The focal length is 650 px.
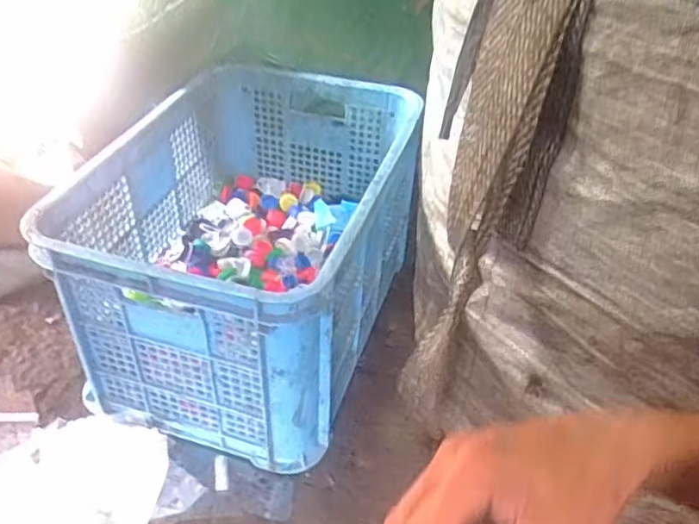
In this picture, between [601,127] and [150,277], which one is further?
[150,277]

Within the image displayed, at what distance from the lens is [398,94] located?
0.907 m

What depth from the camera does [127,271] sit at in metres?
0.650

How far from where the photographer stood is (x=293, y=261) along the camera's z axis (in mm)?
955

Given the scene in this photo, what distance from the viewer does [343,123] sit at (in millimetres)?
991

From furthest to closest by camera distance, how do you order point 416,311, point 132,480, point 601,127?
point 416,311, point 132,480, point 601,127

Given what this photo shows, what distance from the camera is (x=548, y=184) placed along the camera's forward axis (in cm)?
53.8

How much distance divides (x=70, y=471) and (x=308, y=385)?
0.319m

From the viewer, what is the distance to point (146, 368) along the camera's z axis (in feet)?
2.535

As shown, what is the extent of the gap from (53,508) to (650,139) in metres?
0.728

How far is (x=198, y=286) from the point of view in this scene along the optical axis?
0.636 metres

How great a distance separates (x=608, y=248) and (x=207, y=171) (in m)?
0.694

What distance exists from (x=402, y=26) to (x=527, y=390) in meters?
0.616

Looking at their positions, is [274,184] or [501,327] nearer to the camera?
[501,327]

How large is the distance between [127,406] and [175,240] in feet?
0.853

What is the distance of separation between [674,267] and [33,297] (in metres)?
0.898

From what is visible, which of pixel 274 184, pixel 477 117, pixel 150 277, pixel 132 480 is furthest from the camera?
pixel 274 184

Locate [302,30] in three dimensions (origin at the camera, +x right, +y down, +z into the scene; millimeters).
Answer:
(-71, -351, 986)

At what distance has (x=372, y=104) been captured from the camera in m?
0.942

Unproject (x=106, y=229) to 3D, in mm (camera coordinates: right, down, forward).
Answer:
(-307, -41, 817)

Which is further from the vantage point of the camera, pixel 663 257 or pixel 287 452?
pixel 287 452

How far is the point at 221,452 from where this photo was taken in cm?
82.5

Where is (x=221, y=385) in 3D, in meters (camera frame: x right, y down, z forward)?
(-0.148, 0.143, 0.751)
